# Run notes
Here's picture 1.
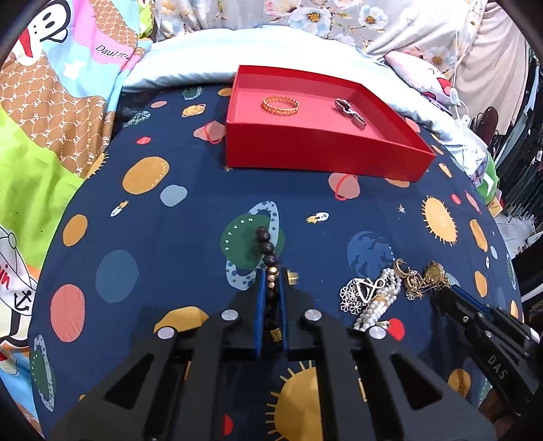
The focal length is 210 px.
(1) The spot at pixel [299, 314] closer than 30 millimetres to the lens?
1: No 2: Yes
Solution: 1
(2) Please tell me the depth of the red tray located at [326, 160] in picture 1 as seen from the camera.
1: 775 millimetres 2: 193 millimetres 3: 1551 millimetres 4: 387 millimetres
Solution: 2
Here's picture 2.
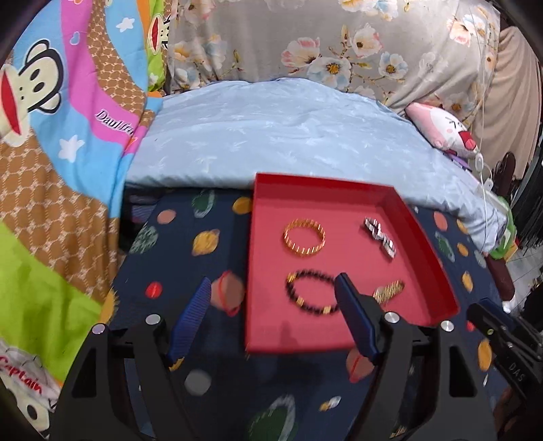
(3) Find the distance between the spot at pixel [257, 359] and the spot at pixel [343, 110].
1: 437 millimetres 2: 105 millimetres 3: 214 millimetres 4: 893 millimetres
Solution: 4
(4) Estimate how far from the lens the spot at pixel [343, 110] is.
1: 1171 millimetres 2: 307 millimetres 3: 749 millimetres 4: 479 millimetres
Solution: 3
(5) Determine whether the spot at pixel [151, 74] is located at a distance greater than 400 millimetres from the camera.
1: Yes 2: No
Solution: 1
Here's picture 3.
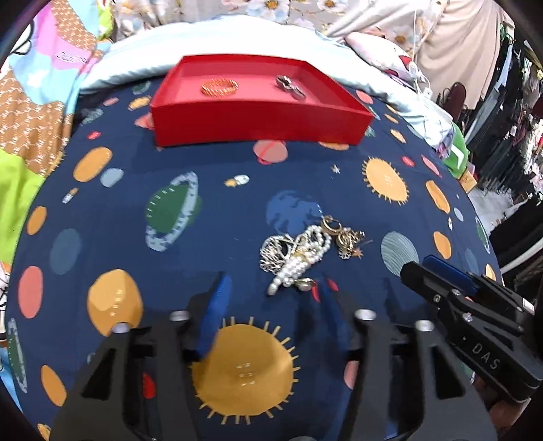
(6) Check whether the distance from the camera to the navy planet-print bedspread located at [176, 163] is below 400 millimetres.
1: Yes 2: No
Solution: 1
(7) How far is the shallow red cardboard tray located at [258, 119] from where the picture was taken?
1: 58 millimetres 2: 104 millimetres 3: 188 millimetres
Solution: 3
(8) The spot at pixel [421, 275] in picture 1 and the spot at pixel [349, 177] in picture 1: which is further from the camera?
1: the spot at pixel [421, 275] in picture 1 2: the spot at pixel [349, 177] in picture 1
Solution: 2
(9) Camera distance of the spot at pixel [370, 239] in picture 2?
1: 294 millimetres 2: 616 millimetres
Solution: 1
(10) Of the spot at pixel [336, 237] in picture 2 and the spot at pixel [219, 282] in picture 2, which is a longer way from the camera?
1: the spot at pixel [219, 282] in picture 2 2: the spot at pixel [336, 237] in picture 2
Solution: 2
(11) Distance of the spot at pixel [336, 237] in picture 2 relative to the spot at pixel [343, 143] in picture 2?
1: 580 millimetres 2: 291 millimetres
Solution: 2
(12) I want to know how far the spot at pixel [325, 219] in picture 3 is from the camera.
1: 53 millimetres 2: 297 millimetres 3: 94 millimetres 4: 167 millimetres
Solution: 4
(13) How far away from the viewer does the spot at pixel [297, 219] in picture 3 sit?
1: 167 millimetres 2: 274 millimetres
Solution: 1
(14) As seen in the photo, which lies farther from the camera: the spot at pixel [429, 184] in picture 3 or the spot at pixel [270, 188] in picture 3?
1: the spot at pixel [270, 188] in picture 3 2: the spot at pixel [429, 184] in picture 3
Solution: 2
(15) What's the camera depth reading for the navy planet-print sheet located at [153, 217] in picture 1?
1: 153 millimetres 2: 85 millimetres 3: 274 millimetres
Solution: 1
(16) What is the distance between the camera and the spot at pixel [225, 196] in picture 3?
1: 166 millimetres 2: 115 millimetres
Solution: 1
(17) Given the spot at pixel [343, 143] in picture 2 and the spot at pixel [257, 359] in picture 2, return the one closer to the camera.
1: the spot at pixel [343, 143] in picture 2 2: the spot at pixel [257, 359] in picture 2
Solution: 2
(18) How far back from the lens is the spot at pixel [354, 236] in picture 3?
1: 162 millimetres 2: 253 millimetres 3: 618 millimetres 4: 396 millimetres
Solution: 1
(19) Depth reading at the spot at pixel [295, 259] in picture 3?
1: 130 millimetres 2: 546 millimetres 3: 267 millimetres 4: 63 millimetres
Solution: 1
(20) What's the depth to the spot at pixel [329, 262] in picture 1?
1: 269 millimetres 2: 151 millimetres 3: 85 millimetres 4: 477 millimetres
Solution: 2
